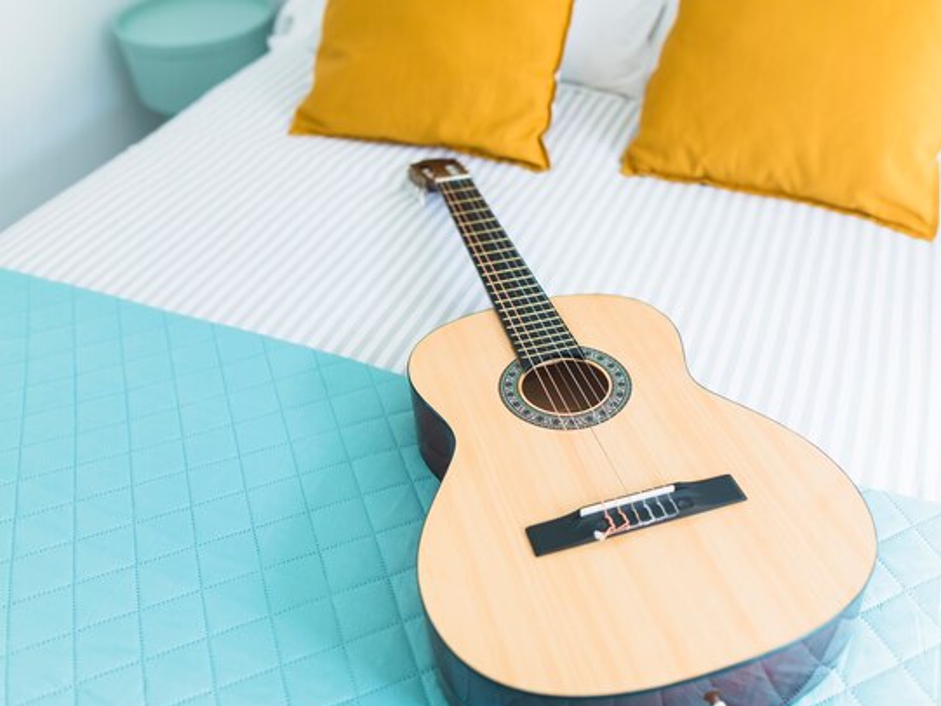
would the fretboard be more than 0.02 m across
Answer: yes
Report the point-to-point distance between the guitar bridge at (634, 513) and the guitar soundhole at (567, 390). A rough figure will do.
Answer: approx. 0.2 m
How do the fretboard and the guitar bridge compare, which is closer to the camera?
Answer: the guitar bridge
Could you tell me how long the guitar bridge is in the real world? A rough figure will do.
Answer: approx. 0.2 m
Confirm or deny: the guitar soundhole at (567, 390) is wider than 0.03 m.
Answer: yes
